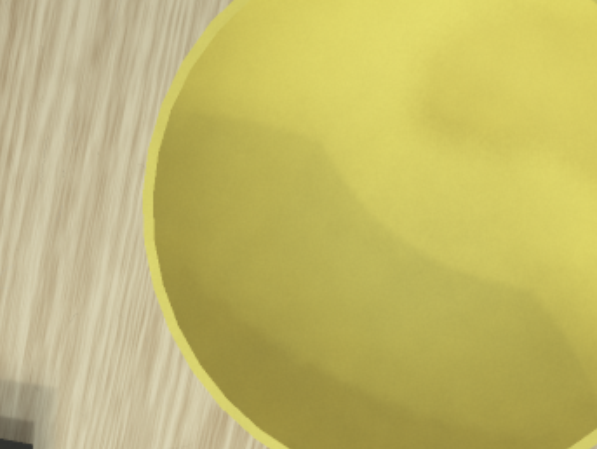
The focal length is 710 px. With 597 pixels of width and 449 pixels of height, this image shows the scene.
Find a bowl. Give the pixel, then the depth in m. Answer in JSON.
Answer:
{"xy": [427, 213], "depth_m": 0.209}

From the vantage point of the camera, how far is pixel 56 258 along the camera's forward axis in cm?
25.6

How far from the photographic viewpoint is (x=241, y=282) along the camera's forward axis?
0.214 m

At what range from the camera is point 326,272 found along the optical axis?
22.1 cm

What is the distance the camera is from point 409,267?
0.697 ft
